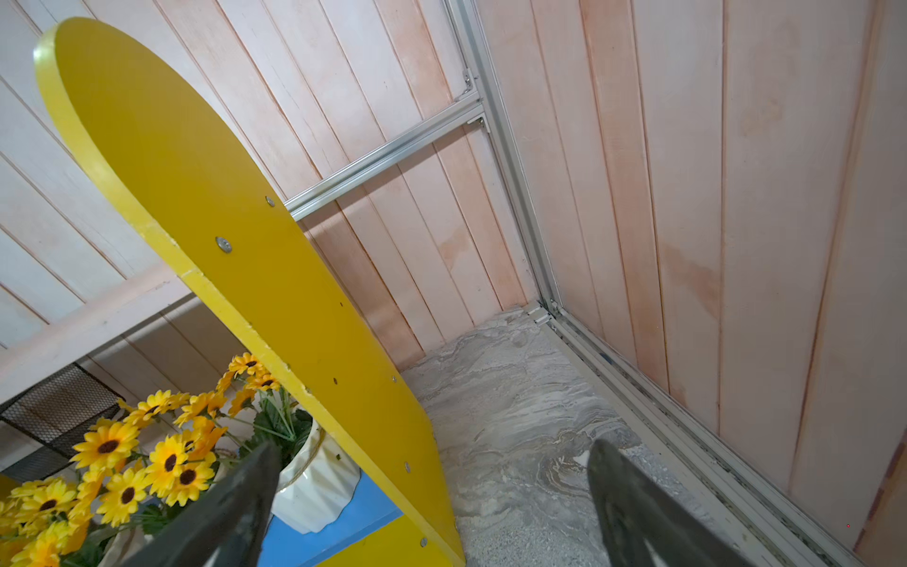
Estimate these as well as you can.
- To get my fingers lined up with the blue board at 288,548, which way and how far do I move sideways (centimeters)?
- Left by 15.3cm.
- Would a 6.5cm advance of the TCP along its approach vector fall short of the sunflower pot at 319,479? Reply YES or NO.
- YES.
- Which way should the end effector shift to line up with the sunflower pot at 319,479, left or right?
- Left.
- From the tips of the fingers, how far forward along the approach axis is the blue board at 288,548 (centimeters)?
- 11.3cm.
- In the wrist cam, what up/down offset separates the end effector's pointing axis from the blue board at 288,548 (centimeters)?
- Down by 29.0cm.
